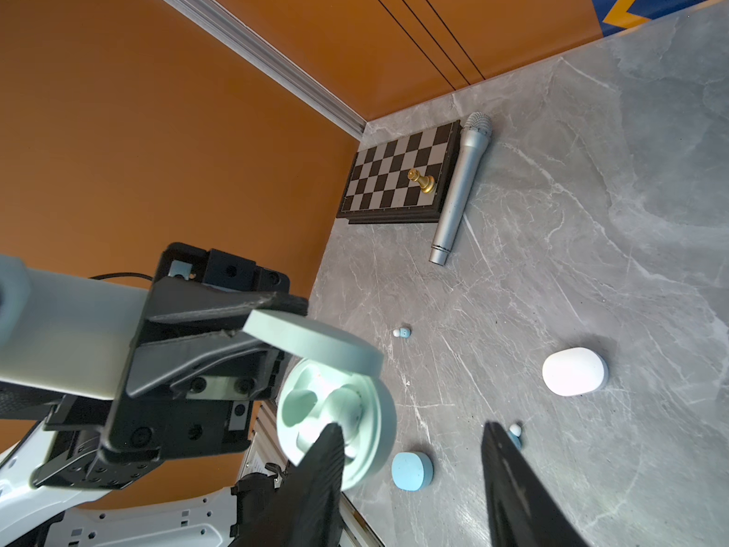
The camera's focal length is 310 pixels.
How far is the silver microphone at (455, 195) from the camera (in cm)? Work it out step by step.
Actual span ~ 23.0 cm
Edges: (433, 262), (483, 113)
Span in pixels = sqrt((483 - 433)**2 + (262 - 113)**2) = 157 px
Distance = focal length * actual span / span in pixels = 310 * 23.0 / 157 = 45.4 cm
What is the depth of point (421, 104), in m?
0.691
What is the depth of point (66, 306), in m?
0.138
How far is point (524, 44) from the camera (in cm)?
50.3
